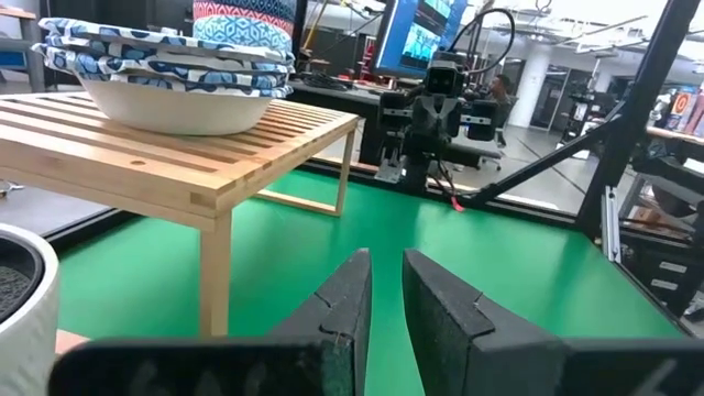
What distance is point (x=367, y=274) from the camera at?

Approx. 86 millimeters

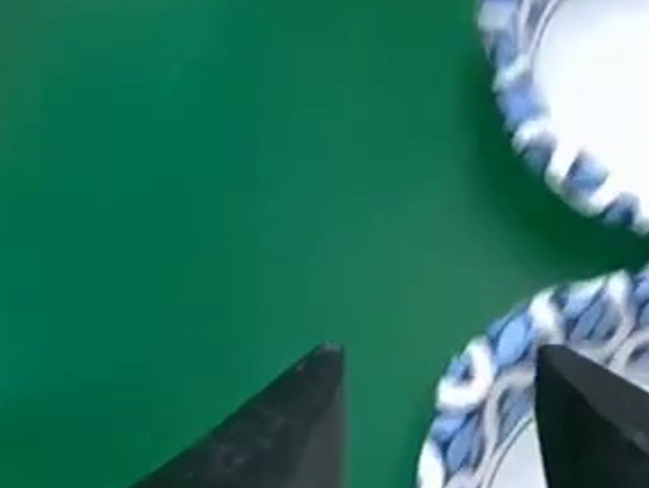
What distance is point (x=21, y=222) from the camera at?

Approx. 324 millimeters

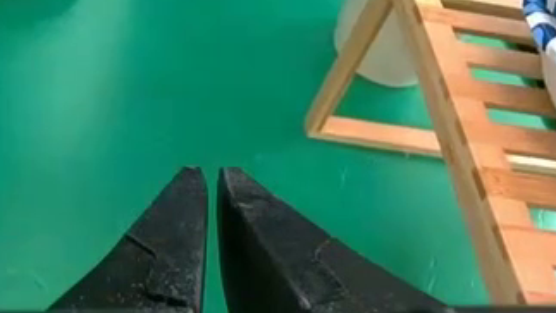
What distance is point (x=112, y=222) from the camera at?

Approx. 360 millimeters

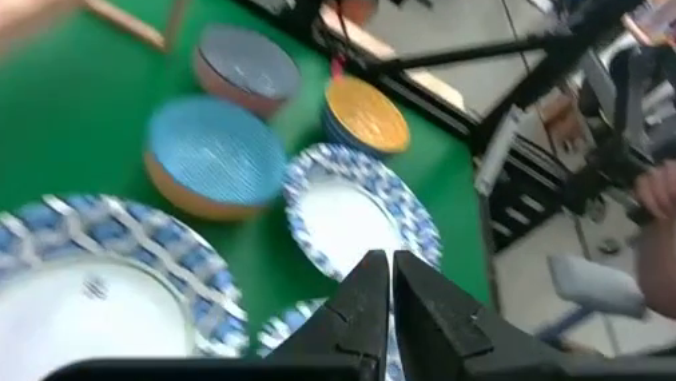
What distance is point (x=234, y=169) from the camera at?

Approx. 412 millimeters

